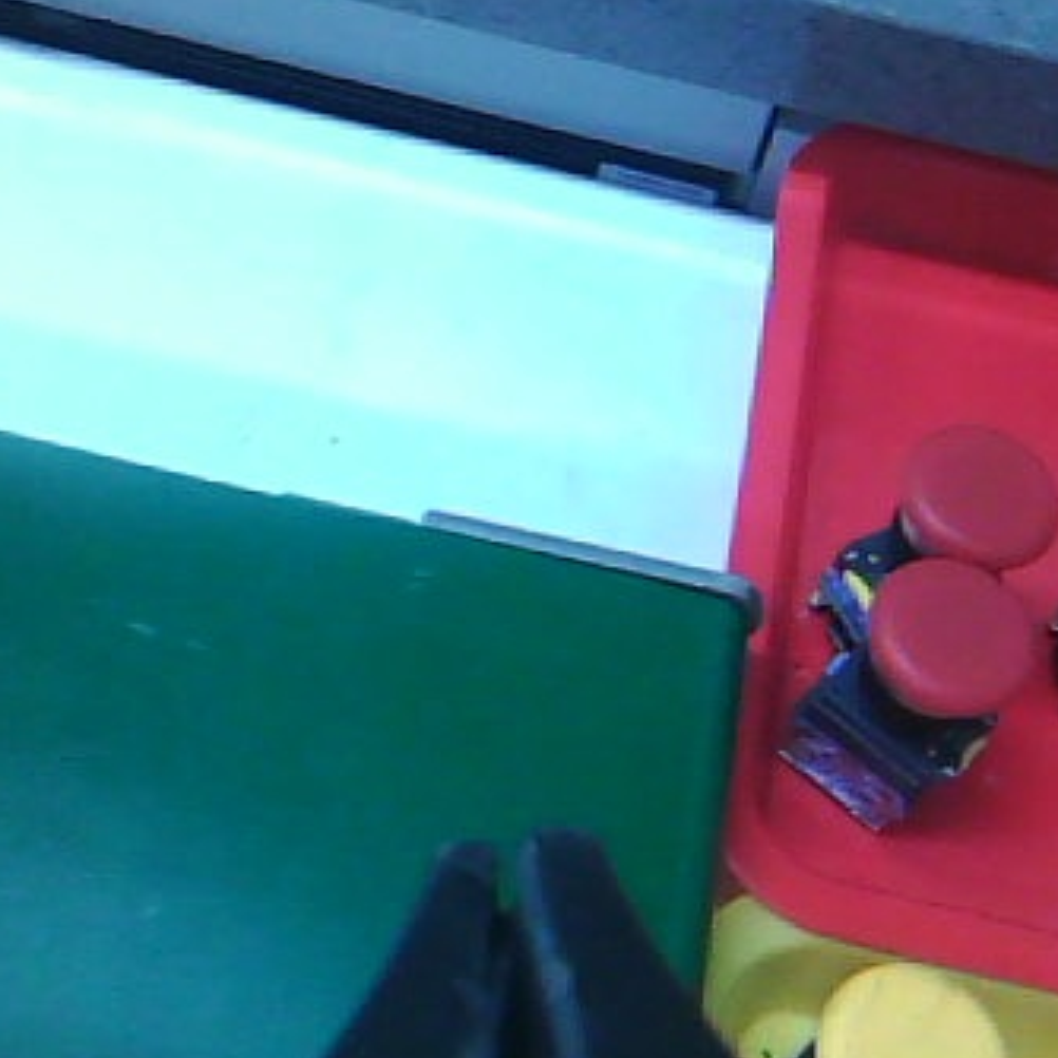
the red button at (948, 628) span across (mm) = 36
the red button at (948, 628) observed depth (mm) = 343
